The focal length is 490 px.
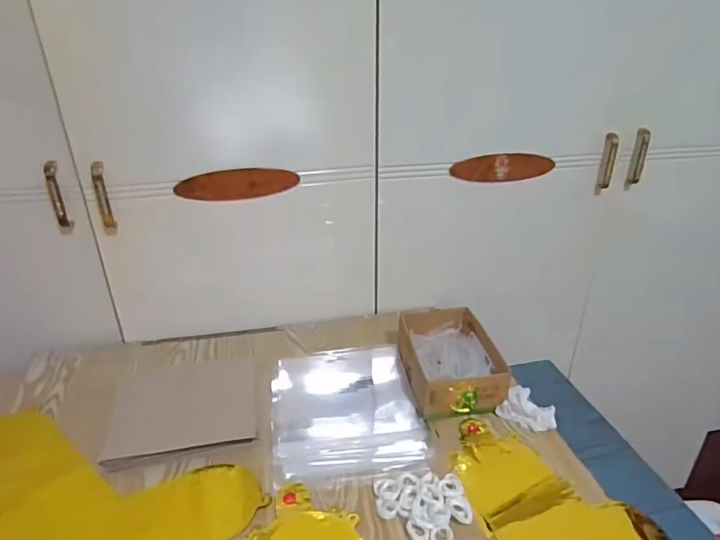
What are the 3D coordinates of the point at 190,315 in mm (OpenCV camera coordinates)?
(-298, 80, 869)

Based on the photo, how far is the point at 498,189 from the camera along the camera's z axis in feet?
2.99

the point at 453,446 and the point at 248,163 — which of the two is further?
the point at 248,163

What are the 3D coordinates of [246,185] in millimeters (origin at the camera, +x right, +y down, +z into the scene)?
(-188, -140, 819)

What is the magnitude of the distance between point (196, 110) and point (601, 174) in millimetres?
726

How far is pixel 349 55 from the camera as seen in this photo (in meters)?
0.77

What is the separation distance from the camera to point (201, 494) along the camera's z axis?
23.30 inches

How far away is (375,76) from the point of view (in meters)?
0.79

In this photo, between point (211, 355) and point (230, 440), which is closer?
point (230, 440)

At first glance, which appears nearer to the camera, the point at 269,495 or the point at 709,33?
the point at 269,495

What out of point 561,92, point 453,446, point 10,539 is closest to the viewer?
point 10,539

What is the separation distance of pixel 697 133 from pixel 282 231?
3.679 feet

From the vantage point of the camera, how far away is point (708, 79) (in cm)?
120.4

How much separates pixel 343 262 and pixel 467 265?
24.6 cm

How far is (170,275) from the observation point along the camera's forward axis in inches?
32.99

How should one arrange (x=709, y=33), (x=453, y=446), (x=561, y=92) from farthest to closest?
(x=709, y=33) → (x=561, y=92) → (x=453, y=446)

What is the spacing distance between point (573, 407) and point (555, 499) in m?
0.21

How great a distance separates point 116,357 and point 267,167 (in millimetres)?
407

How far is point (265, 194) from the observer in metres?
0.83

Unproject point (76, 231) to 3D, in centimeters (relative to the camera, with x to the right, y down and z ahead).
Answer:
(-45.5, -6.2, 79.5)

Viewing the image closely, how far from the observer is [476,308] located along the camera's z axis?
3.277 feet

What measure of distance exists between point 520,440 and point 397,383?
0.20 metres

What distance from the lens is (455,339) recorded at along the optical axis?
2.670ft
